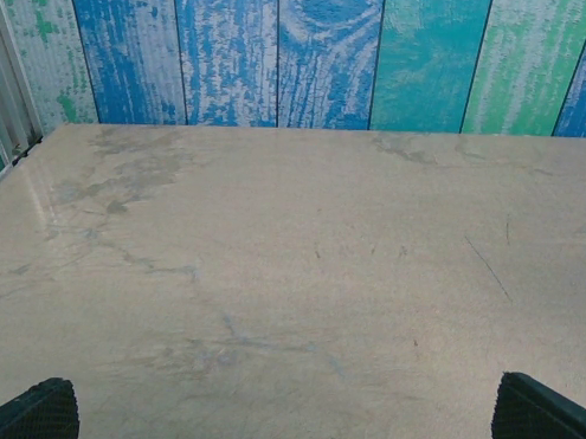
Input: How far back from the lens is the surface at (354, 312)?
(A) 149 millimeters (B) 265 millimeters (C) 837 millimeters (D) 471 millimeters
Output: B
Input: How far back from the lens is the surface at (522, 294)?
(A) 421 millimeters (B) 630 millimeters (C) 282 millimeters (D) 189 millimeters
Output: C
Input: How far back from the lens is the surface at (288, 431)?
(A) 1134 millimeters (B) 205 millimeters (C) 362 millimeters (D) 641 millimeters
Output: B
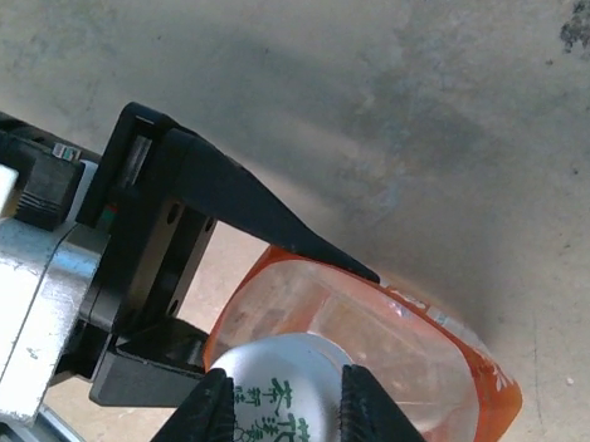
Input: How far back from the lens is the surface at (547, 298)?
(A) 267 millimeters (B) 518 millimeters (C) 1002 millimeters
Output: A
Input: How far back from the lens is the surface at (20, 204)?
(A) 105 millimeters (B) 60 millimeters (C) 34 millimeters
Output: A
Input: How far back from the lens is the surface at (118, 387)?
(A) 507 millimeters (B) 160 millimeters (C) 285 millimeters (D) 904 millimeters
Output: B
